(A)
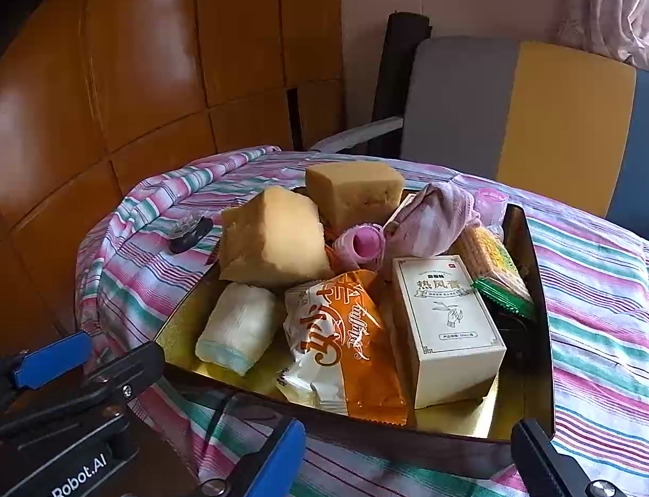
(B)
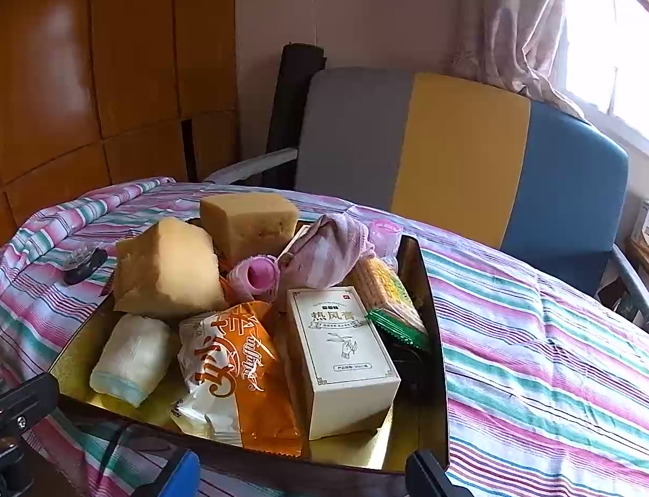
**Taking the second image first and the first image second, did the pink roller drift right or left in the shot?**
Right.

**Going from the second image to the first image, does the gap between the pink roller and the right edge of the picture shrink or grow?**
Shrink.

